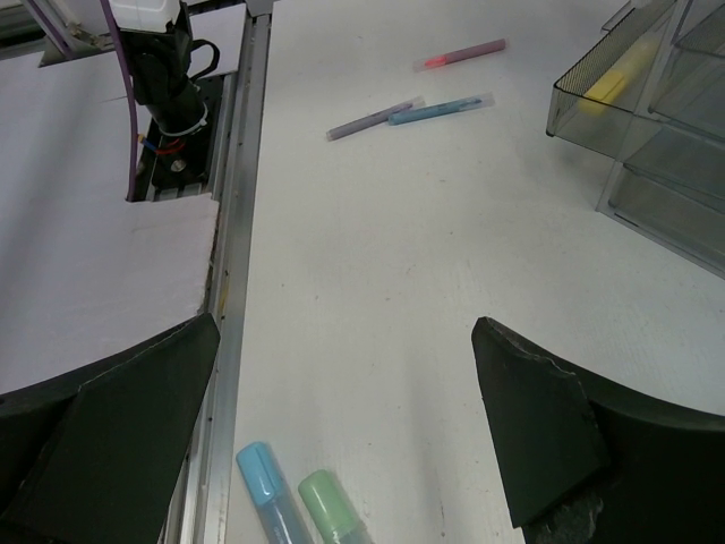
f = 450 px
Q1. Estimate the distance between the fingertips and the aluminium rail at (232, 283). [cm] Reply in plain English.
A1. Straight-line range from the fingertips to the aluminium rail at (232, 283): 31.8cm.

